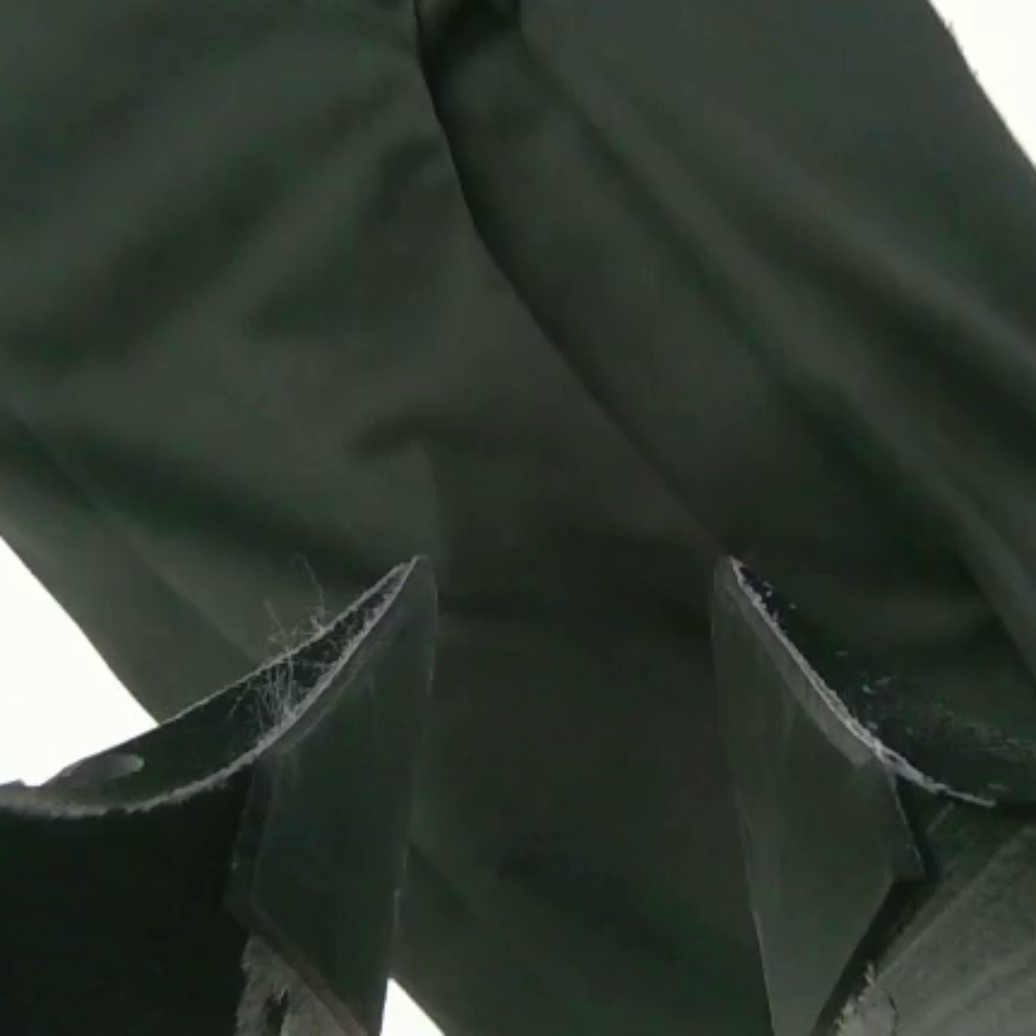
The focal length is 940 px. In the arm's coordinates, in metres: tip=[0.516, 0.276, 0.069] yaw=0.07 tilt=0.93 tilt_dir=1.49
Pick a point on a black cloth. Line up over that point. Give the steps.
Black cloth: pixel (566, 241)
Spot straight below the gripper: (531, 573)
Offset right in the image ≈ 0.008 m
Offset up in the image ≈ 0.070 m
Image right, in the arm's axes = (cos(yaw), sin(yaw)) = (cos(0.07), sin(0.07)) = (0.998, 0.070)
Image up, in the arm's axes = (-sin(yaw), cos(yaw)) = (-0.070, 0.998)
Move = offset right · image right + offset up · image up = 0.008 · (0.998, 0.070) + 0.070 · (-0.070, 0.998) = (0.003, 0.070) m
New position = tip + move = (0.516, 0.276) + (0.003, 0.070) = (0.519, 0.346) m
Length of the move = √(0.003² + 0.070²) = 0.070 m
Already lined up (within 0.02 m)? 0.070 ≥ 0.02, so no
